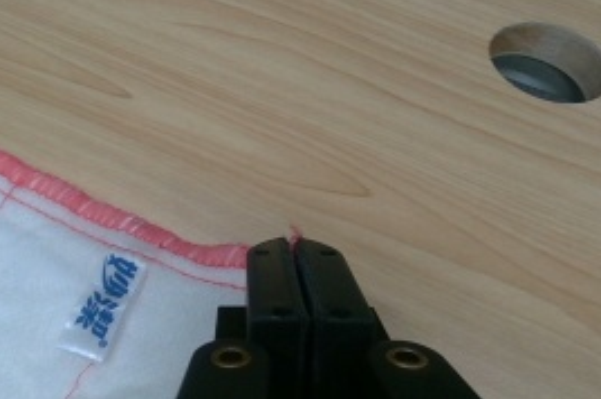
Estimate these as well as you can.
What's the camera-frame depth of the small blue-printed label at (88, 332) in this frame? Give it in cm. about 14.0 centimetres
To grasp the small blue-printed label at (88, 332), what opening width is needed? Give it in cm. about 1.2 centimetres
